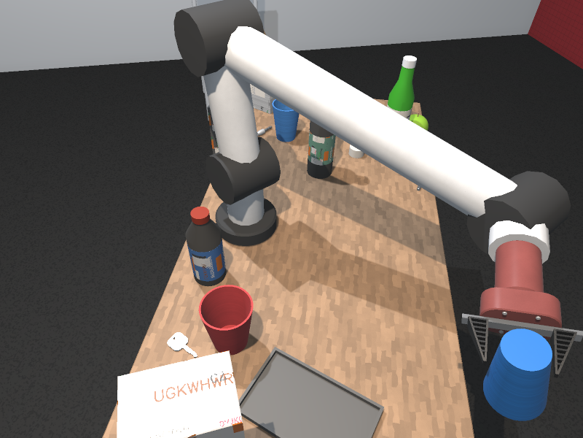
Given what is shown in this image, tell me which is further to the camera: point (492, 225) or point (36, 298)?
point (36, 298)

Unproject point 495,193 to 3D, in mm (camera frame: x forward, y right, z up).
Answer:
(589, 279, 34)

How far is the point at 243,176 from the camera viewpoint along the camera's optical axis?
2.475ft

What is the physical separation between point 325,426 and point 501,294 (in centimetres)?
30.6

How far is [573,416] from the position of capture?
1494 mm

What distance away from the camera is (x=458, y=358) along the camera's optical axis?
699 mm

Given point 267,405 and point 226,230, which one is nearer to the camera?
point 267,405

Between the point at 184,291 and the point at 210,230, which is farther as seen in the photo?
the point at 184,291

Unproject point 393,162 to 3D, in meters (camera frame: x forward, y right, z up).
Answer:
(0.621, 0.146, 0.081)

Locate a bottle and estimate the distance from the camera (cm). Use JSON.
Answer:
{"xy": [205, 248], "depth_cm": 72.0}

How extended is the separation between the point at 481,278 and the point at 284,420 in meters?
1.557

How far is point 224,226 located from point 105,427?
1.013 meters

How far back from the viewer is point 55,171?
2393mm

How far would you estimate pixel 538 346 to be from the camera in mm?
435

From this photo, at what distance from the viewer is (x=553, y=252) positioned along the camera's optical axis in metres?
2.045

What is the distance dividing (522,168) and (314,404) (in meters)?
2.353

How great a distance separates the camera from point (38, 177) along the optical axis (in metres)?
2.354

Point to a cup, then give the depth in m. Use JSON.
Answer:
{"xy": [227, 314], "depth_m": 0.713}

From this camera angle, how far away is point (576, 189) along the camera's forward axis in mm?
2388
